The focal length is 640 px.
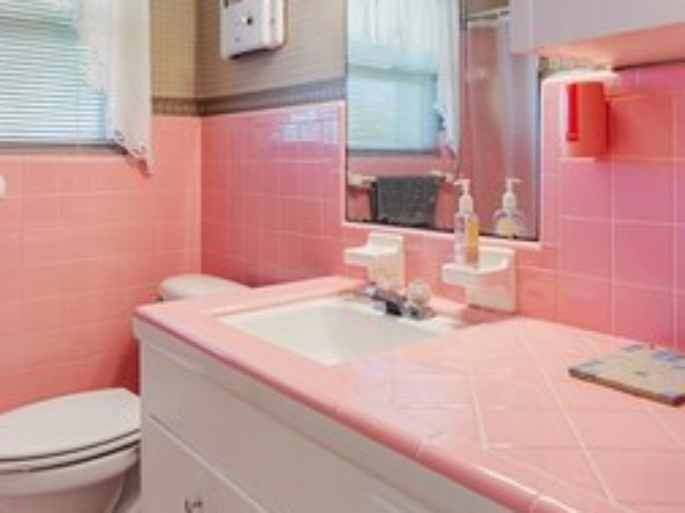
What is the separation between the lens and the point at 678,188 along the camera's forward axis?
1018mm

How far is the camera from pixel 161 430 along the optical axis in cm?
137

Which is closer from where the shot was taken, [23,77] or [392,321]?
[392,321]

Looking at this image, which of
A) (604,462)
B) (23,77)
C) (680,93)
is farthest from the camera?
(23,77)

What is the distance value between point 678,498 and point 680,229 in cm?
54

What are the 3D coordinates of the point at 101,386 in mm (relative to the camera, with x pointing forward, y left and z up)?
(2274, 787, -405)

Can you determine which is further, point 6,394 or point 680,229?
point 6,394

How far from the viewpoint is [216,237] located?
2.32m

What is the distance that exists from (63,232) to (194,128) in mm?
574

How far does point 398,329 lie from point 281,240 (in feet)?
2.40

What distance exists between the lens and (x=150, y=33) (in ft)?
7.19

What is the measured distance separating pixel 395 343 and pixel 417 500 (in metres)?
0.60

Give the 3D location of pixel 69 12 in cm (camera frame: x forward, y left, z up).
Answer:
(201, 87, 80)

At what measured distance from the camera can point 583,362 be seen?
3.30ft

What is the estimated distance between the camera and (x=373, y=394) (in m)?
0.89

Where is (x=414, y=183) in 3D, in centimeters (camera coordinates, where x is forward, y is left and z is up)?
(155, -18, 19)

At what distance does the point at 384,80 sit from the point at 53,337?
1.36m

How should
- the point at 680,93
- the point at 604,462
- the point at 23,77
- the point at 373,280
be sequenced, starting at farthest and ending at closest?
the point at 23,77, the point at 373,280, the point at 680,93, the point at 604,462

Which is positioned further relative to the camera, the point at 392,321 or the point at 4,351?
the point at 4,351

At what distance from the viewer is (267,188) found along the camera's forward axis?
2.04 meters

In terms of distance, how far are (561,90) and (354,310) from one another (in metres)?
0.66

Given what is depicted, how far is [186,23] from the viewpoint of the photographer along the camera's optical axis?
2286 mm

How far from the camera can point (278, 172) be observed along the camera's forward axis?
6.52 feet
